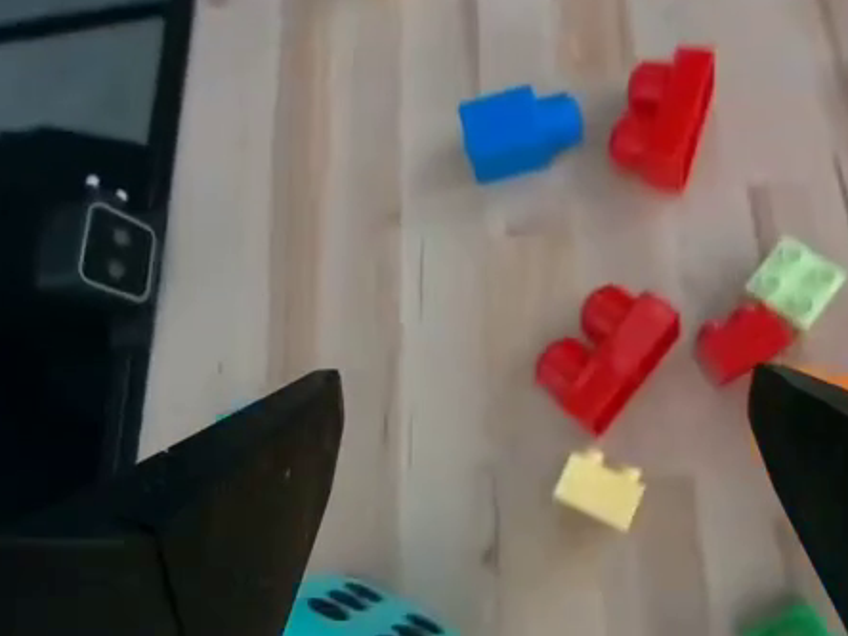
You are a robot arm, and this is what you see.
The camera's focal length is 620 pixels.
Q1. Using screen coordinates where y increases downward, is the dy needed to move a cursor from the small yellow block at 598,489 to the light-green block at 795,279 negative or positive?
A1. Negative

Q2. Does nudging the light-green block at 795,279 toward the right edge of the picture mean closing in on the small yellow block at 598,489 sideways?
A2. No

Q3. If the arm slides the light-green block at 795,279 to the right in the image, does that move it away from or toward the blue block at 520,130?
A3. Away from

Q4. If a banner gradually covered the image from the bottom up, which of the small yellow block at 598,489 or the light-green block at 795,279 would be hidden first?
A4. The small yellow block

